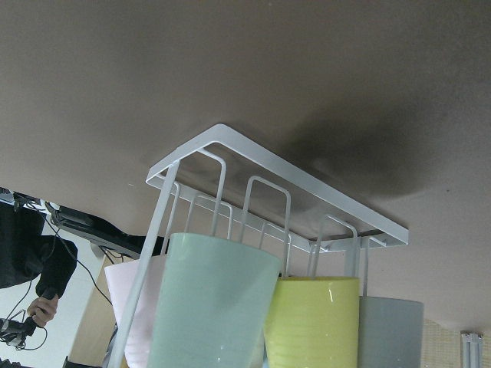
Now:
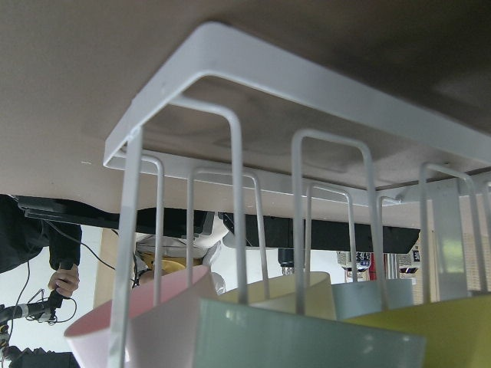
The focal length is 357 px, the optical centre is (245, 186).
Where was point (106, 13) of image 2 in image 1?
[180, 114]
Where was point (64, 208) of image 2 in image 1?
[92, 223]
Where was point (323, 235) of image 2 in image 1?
hidden
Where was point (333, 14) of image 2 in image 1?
[262, 129]
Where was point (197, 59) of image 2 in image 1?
[210, 136]
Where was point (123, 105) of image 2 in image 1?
[171, 150]
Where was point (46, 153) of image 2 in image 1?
[112, 172]
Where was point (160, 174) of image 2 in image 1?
[177, 195]
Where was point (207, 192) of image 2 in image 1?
[203, 223]
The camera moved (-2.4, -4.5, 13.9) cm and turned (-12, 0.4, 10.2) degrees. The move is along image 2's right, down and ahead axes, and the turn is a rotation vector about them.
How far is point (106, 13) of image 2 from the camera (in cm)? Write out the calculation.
Same point in image 1: (180, 114)
Lens distortion: small
Corrected for the turn = (180, 114) rotated by (12, -0.4, -10.2) degrees = (154, 46)
Disparity in x = 154 - 106 = 48 px
Pixels from centre = 154 - 245 = -91 px
Depth = (focal length * move right - pixels from centre * move ahead) / disparity = (357 * (-2.4) - (-91) * 13.9) / 48 = (-856.8 - (-1264.9)) / 48 = 408.1 / 48 = 8.5 cm
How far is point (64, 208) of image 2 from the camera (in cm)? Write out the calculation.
Same point in image 1: (92, 223)
Lens distortion: small
Corrected for the turn = (92, 223) rotated by (12, -0.4, -10.2) degrees = (93, 175)
Disparity in y = 175 - 208 = -33 px
Pixels from centre = 175 - 186 = -11 px
Depth = (focal length * move down - pixels from centre * move ahead) / disparity = (357 * (-4.5) - (-11) * 13.9) / (-33) = (-1606.5 - (-152.9)) / (-33) = -1453.6 / (-33) = 44.0 cm
